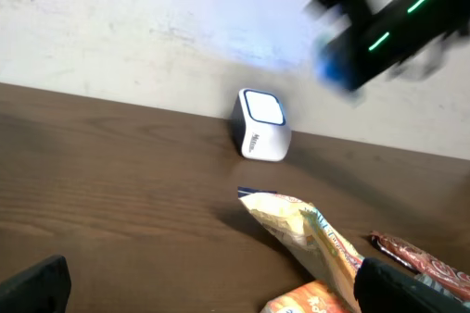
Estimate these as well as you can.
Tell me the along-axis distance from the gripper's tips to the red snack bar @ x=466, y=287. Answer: 7.5 inches
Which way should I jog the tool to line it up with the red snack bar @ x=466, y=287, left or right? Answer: right
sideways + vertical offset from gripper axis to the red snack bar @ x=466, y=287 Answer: 12.2 inches to the right / 8.6 inches down
